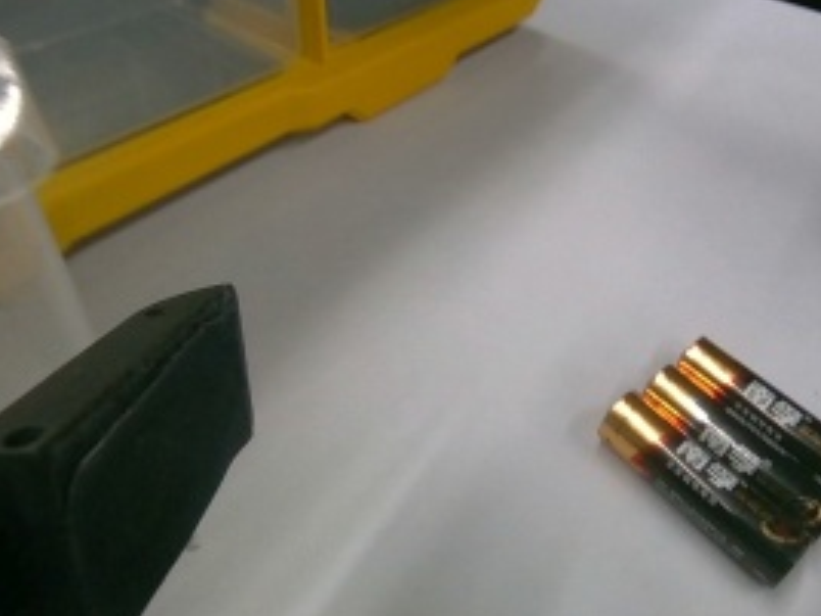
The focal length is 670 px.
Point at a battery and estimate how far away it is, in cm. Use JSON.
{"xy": [761, 537], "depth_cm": 13.9}
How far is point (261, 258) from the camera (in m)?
0.19
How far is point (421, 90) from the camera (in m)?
0.27
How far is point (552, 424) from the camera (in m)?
0.17
